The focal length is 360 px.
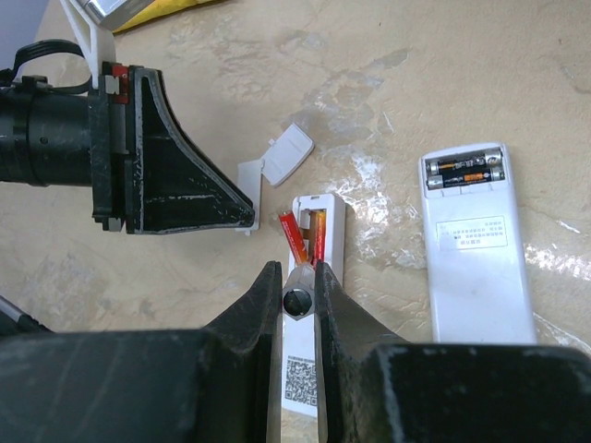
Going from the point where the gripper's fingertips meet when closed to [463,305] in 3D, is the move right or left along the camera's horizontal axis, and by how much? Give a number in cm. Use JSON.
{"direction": "right", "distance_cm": 9.5}

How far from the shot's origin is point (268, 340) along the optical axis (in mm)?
79

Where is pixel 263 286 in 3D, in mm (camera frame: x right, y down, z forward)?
(-12, 19, 116)

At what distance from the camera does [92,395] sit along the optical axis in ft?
0.101

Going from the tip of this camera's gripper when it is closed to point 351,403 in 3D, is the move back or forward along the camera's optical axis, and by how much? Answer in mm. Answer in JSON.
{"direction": "back", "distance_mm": 96}

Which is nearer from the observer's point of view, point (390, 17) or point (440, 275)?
point (440, 275)

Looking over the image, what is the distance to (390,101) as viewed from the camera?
0.901ft

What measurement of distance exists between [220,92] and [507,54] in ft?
0.806

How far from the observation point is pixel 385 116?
274 millimetres

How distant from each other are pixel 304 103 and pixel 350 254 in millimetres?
136

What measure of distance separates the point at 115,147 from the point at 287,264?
0.473 feet

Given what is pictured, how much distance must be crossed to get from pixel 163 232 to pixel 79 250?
22.4cm

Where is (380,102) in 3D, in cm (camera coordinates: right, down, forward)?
(6.0, -9.5, 27.8)

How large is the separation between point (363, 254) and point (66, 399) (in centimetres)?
23.9

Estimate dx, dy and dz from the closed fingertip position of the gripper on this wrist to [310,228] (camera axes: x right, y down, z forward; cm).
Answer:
(0.7, -1.7, 11.2)

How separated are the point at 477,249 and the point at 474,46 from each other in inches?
5.86

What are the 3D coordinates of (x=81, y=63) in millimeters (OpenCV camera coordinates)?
(-292, -216, 473)

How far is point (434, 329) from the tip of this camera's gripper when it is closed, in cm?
11.4

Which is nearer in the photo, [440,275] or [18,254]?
[440,275]

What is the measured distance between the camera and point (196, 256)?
1.071ft

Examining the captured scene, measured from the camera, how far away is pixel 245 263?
302 mm

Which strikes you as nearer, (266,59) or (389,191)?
(389,191)

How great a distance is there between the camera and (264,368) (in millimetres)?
73

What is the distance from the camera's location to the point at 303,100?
1.015 ft

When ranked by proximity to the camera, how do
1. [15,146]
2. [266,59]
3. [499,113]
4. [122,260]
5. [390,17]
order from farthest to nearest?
[122,260], [266,59], [390,17], [499,113], [15,146]

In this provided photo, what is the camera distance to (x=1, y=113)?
0.193 m

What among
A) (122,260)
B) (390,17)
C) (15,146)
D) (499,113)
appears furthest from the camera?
(122,260)
